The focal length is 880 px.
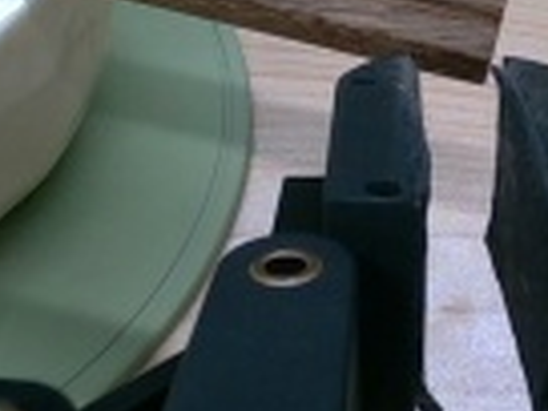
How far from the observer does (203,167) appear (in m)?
0.18

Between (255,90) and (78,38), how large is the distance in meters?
0.07

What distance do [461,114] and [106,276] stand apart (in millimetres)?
81

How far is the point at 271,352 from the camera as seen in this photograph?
0.06 m

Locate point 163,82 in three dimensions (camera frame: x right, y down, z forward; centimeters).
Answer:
(-2.3, -2.7, 19.1)

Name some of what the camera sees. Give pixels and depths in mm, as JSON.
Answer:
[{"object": "chopsticks", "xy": [421, 26], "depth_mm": 97}]

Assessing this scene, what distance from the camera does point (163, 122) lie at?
185 mm

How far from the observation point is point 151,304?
0.17m

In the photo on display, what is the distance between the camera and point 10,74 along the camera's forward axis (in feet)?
0.40

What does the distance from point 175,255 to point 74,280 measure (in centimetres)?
1.8

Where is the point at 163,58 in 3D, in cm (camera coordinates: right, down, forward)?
(-2.4, -3.3, 19.5)

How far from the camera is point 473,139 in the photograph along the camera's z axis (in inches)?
7.29

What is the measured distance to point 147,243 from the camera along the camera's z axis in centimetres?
17.1

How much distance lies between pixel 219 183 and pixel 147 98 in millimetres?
27

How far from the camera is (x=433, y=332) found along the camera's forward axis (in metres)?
0.16

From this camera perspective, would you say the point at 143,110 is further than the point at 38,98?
Yes
